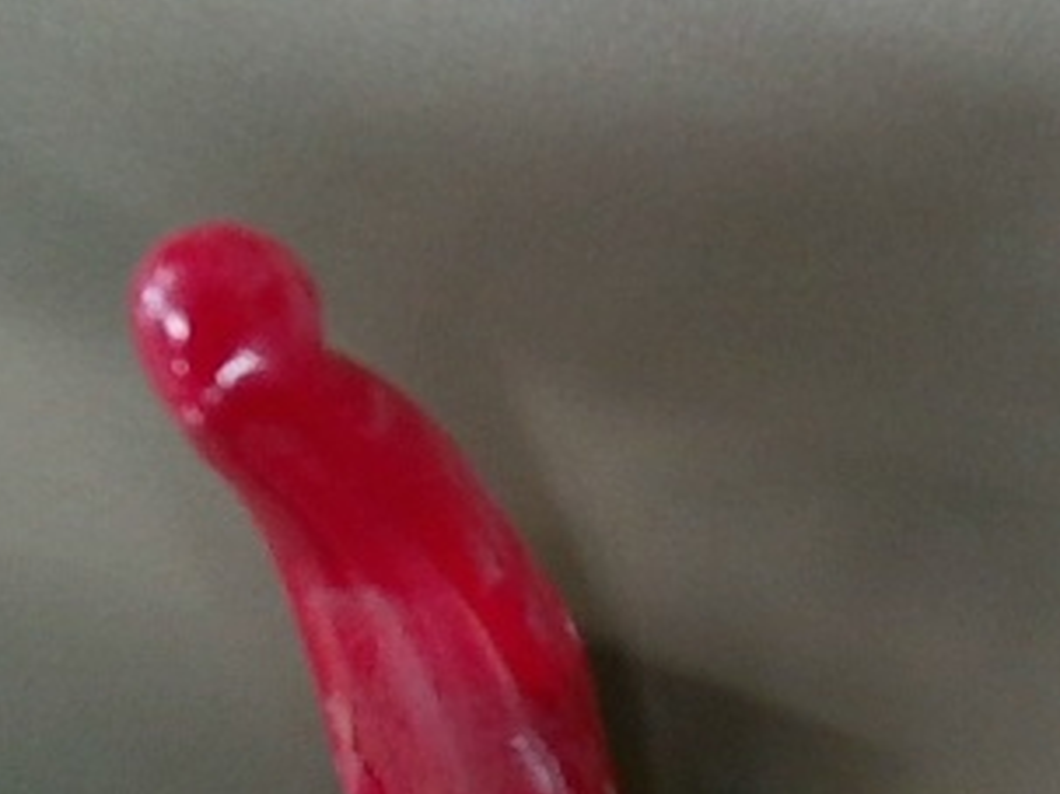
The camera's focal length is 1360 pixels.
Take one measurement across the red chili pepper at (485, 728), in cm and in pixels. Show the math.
Actual span: about 2.5 cm
Edges: (342, 777), (594, 692)
Span in pixels = sqrt((594 - 342)^2 + (777 - 692)^2) = 266 px
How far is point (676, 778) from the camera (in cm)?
14.4
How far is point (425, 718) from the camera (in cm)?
12.0
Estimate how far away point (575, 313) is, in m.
0.127
